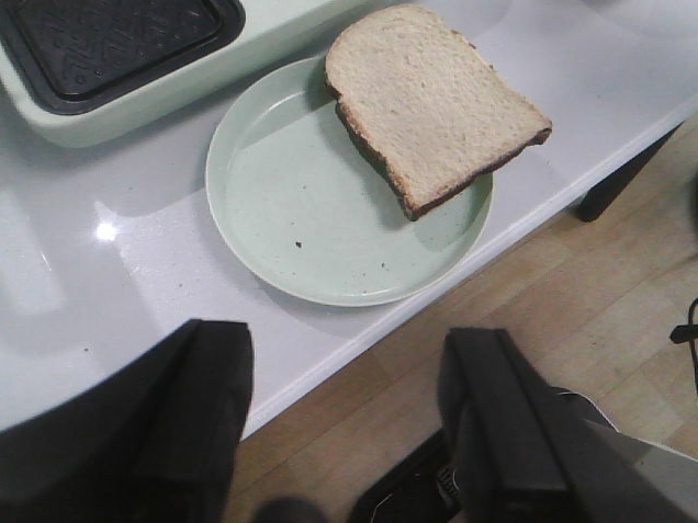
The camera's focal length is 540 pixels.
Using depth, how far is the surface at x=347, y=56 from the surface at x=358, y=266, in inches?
About 5.6 in, straight-line.

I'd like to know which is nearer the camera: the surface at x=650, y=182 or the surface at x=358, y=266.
It's the surface at x=358, y=266.

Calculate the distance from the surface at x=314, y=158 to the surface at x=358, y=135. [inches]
That's roughly 1.5 in.

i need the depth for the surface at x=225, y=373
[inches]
The depth is 3.8 in.

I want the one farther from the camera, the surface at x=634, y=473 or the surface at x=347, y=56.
The surface at x=347, y=56.

